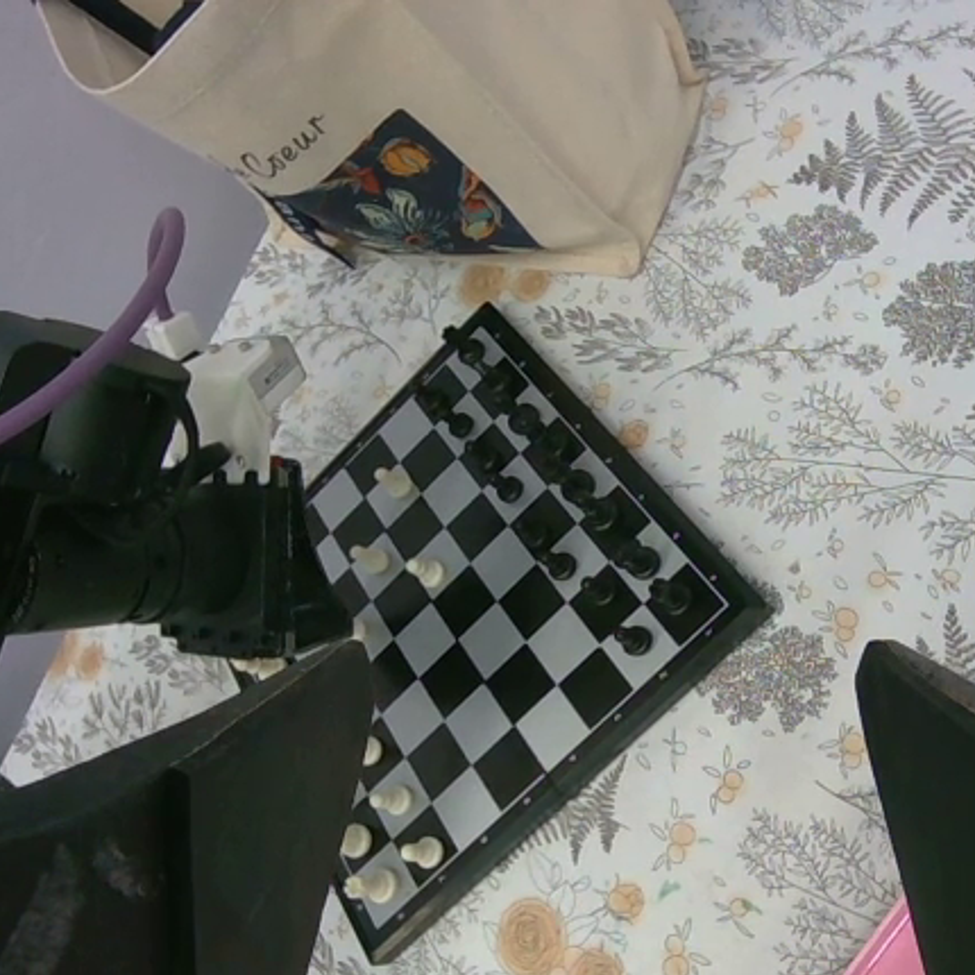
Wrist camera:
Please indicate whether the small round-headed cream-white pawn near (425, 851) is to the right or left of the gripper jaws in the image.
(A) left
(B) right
A
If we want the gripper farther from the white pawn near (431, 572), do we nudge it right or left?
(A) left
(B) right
B
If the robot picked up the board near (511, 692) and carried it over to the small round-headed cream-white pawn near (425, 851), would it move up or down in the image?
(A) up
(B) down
B
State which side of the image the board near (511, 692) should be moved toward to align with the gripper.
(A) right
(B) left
A
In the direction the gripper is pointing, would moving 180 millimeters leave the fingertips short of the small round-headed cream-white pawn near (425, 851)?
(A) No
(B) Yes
A
